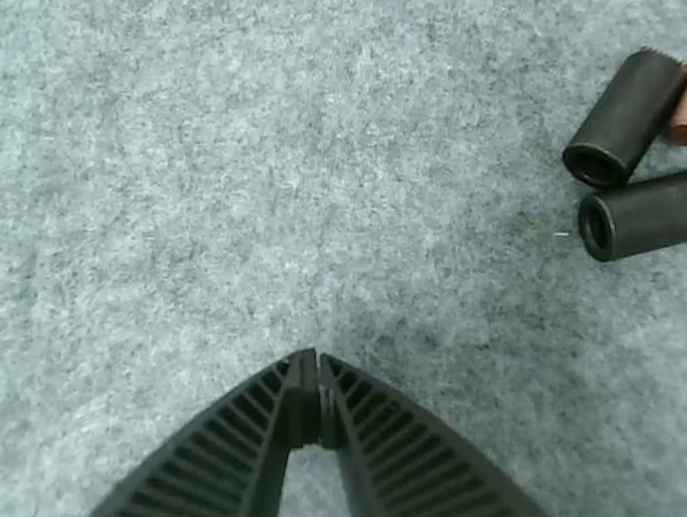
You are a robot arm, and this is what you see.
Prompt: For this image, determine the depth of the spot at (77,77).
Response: Approximately 185 mm

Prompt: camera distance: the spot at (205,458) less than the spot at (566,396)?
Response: Yes

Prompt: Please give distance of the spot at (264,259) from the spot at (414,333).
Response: Approximately 45 mm

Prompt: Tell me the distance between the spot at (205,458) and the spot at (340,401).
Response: Approximately 27 mm

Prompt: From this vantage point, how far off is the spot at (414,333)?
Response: Approximately 157 mm

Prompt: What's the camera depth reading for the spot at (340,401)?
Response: Approximately 110 mm

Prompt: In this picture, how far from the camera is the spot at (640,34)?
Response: Approximately 178 mm

